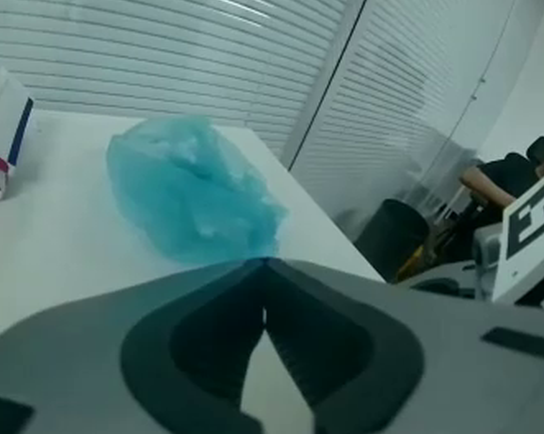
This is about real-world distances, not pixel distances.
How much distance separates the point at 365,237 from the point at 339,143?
438 mm

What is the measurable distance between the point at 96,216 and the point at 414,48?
85.1 centimetres

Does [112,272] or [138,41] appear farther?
[138,41]

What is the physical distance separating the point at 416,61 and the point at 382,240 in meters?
0.639

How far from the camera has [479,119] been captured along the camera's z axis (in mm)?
1270

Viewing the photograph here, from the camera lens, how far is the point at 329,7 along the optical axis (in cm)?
37.9

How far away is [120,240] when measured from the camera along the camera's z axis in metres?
0.201

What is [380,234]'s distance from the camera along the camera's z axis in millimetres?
912

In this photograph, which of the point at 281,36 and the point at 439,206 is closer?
the point at 281,36

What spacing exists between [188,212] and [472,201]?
122.3 cm

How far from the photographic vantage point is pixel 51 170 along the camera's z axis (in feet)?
0.685

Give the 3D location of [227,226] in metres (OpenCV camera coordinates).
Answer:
(-0.042, 0.009, 0.236)

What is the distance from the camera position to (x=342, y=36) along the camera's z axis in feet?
1.428

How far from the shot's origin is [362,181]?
0.964 m

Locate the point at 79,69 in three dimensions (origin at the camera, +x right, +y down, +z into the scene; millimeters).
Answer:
(-302, -206, 273)

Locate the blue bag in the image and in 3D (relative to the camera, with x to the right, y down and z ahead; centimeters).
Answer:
(191,188), at (-8.0, -2.6, 23.8)

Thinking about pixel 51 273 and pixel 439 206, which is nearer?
pixel 51 273

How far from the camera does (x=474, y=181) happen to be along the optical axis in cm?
94.3
